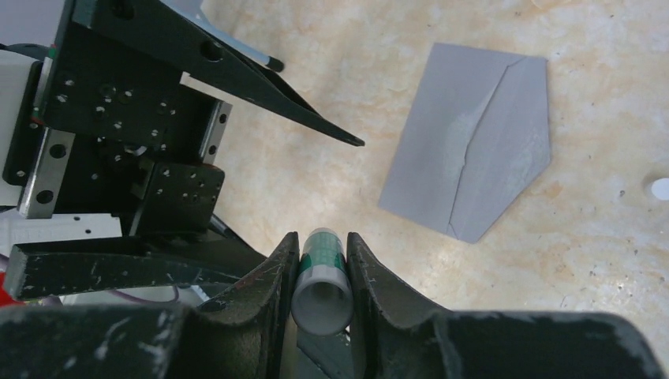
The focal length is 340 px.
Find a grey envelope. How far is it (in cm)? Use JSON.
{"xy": [472, 154], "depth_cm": 39.4}
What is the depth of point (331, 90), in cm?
49.6
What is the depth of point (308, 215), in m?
0.50
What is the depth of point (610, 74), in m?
0.34
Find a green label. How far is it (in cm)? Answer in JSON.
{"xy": [323, 250], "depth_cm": 11.8}
